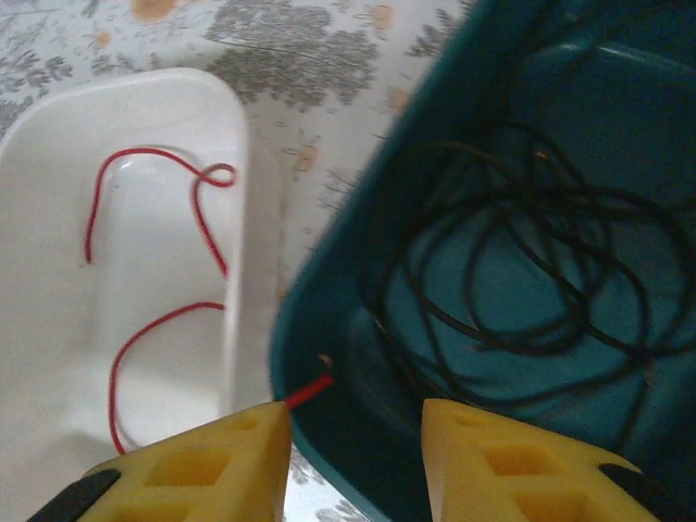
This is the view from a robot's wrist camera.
left or right of the gripper, the teal bin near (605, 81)? Reply in plain English.
Relative to my fingers, the teal bin is on my right.
Would the hand remain short of the teal bin following a 7 centimeters forward move along its axis? (Y/N)
Y.
wrist camera: gripper needs up or down to point at the teal bin? Reply in plain English.
From the wrist cam's viewpoint, getting the tool on the teal bin means going up.
